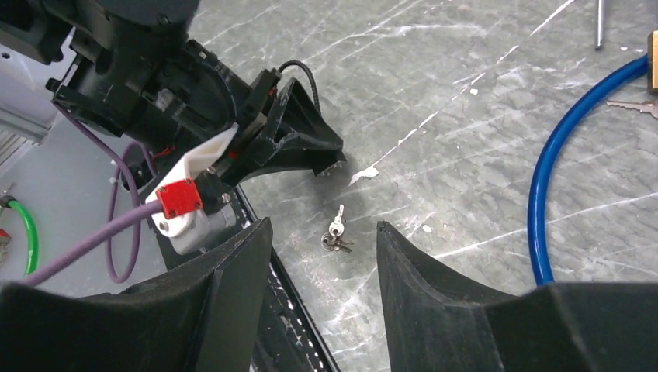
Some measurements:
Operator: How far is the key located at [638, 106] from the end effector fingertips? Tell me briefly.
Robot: It measures 285 millimetres.
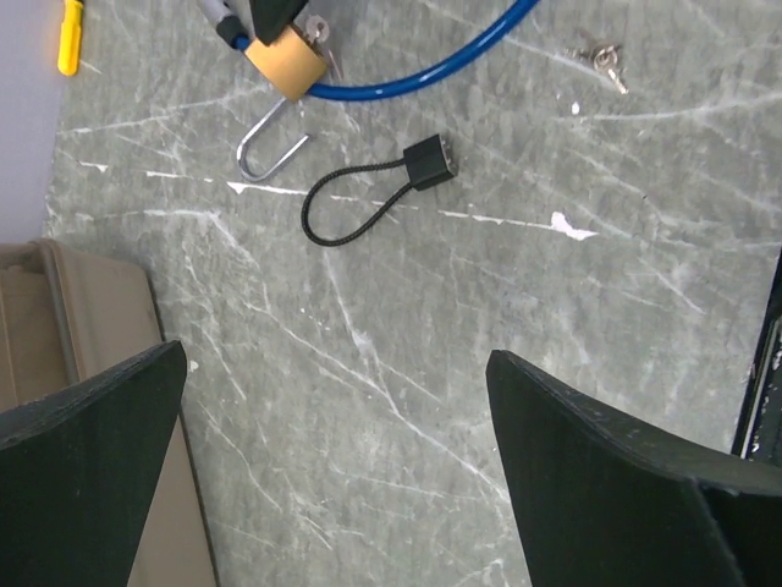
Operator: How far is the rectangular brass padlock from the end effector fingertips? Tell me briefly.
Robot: It measures 354 millimetres.
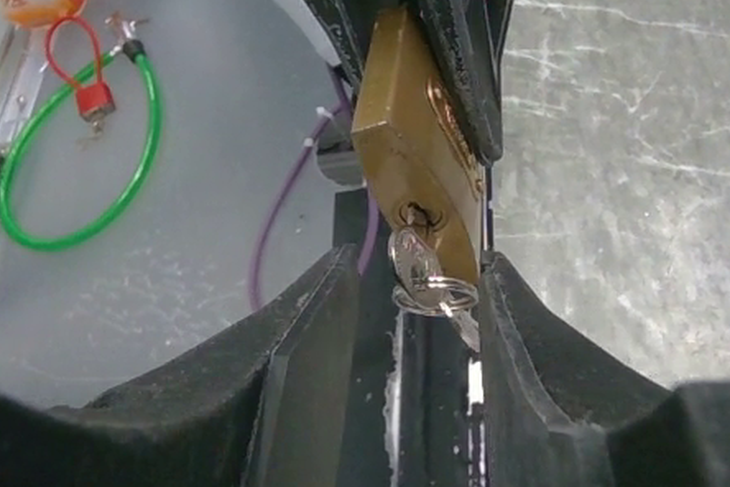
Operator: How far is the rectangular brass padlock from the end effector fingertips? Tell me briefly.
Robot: It measures 21 millimetres.
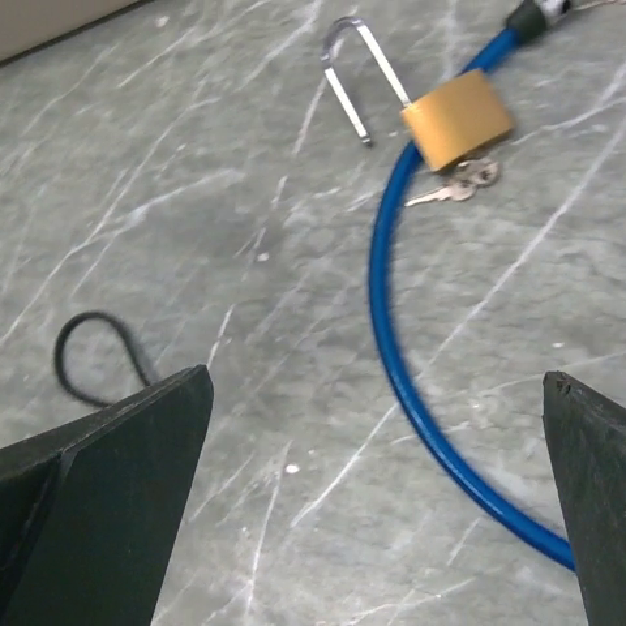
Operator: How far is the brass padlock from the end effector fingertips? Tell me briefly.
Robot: It measures 245 millimetres.
